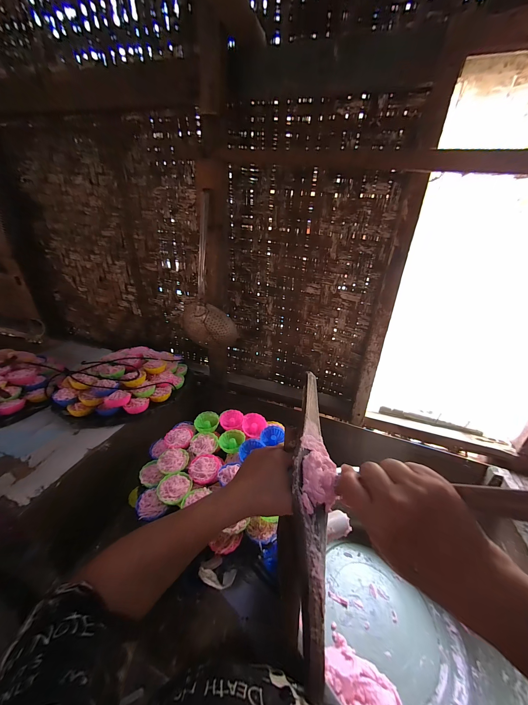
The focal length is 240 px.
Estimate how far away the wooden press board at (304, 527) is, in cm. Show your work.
Opposite edges: (310, 372), (310, 703)
Real size ≈ 37.8 cm
Size in the image = 703 − 372 = 331 px
Distance = focal length × real size ÷ size in the image = 240 × 37.8 ÷ 331 = 27.4 cm
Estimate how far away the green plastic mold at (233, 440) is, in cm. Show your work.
Opposite edges: (218, 439), (245, 439)
Real size ≈ 6.5 cm
Size in the image = 245 − 218 = 27 px
Distance = focal length × real size ÷ size in the image = 240 × 6.5 ÷ 27 = 57.8 cm
